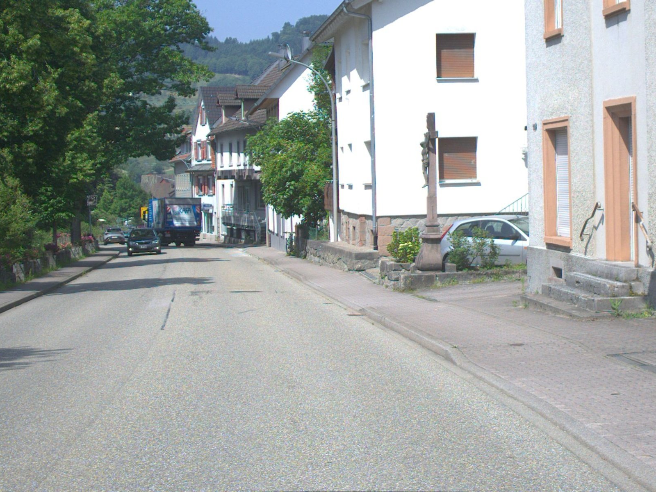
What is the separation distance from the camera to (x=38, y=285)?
37.4 meters

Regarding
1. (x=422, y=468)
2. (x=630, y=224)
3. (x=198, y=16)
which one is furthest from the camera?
(x=198, y=16)

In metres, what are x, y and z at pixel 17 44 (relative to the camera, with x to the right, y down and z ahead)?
(-7.51, -4.85, 34.03)

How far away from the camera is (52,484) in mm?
8431

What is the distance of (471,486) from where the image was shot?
8236mm

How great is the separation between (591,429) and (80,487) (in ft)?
12.9

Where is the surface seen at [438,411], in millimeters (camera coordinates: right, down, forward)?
(923, 1376, 11756)

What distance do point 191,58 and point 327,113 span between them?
78.1ft

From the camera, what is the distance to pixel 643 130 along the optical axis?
70.6ft

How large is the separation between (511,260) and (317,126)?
24476 mm

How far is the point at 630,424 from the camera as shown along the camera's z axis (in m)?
10.4

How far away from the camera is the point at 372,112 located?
43.3 meters

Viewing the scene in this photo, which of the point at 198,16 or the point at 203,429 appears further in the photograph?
the point at 198,16

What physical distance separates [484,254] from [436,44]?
10281 mm

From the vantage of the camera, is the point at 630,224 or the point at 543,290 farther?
the point at 543,290

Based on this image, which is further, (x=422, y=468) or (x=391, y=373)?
(x=391, y=373)

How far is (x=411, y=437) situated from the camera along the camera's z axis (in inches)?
406

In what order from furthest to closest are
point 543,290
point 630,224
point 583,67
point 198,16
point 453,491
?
point 198,16 > point 543,290 > point 583,67 > point 630,224 > point 453,491

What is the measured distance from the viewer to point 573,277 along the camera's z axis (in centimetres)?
2460

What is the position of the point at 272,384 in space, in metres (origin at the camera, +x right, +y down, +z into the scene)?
(-0.55, 1.35, 13.80)

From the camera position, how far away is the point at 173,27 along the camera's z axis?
79133 mm

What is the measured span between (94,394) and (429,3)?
28781mm

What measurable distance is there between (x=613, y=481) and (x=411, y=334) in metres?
11.8
